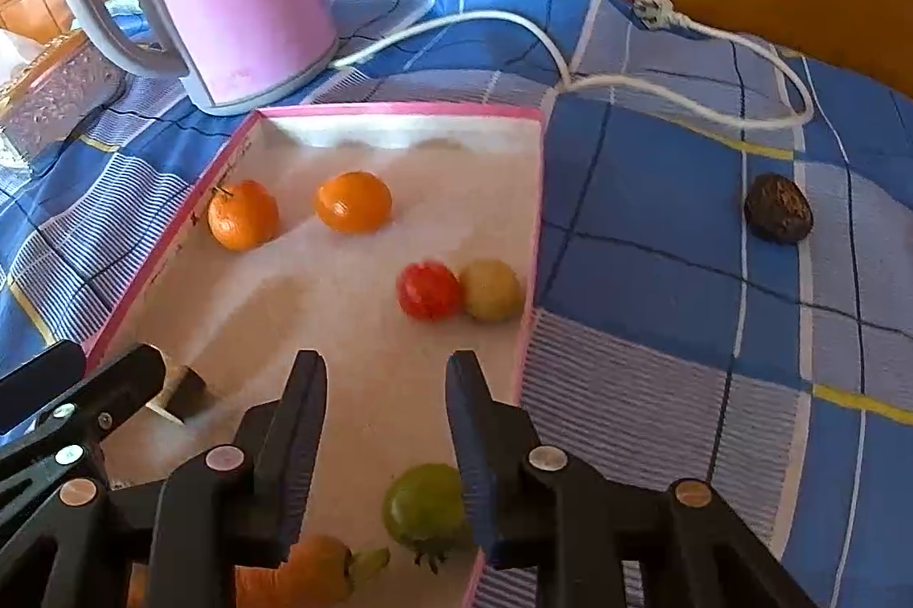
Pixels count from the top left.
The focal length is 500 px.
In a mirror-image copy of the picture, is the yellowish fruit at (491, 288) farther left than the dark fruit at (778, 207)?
no
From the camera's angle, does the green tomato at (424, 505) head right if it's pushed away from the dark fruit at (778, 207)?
no
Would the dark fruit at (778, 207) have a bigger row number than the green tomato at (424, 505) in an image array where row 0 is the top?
no
